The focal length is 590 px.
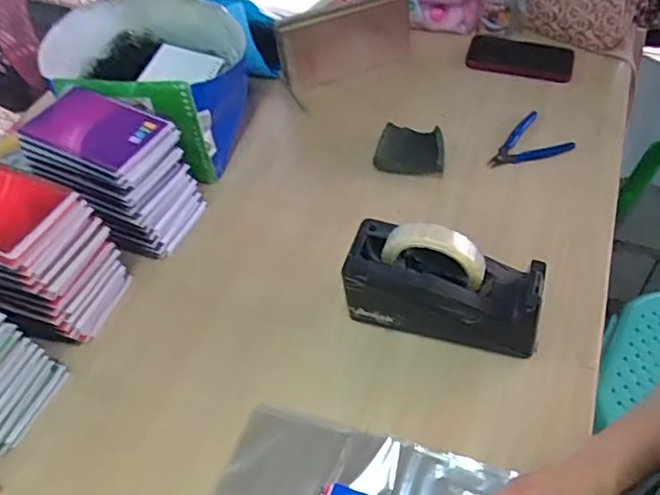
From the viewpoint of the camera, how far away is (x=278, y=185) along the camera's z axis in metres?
0.84

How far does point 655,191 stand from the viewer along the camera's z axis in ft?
4.17

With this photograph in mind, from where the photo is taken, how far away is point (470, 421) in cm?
63.2

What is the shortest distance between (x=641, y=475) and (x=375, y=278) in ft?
0.99

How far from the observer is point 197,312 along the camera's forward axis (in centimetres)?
73.5

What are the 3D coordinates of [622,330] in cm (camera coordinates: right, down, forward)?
(50.2, 14.3, 93.3)

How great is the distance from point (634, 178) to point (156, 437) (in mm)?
1120

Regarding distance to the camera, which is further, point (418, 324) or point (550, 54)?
point (550, 54)

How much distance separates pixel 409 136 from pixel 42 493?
59.1cm

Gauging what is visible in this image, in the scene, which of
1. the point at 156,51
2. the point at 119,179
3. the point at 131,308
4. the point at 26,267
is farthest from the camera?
the point at 156,51

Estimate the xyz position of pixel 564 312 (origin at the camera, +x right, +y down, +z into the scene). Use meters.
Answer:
(0.267, 0.075, 0.630)

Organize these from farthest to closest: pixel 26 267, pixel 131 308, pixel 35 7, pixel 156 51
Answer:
1. pixel 35 7
2. pixel 156 51
3. pixel 131 308
4. pixel 26 267

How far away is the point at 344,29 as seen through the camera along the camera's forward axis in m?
0.92

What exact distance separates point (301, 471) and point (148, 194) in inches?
13.83

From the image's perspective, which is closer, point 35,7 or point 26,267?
point 26,267

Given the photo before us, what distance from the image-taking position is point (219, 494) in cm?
58.0

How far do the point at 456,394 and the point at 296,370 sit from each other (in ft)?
0.62

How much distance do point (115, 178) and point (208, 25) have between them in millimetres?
367

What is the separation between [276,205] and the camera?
82.5cm

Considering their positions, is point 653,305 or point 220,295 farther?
point 653,305

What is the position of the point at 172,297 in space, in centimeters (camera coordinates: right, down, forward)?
(-18.1, 6.1, 74.8)

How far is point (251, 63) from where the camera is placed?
96.6 centimetres

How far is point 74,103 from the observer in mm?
733
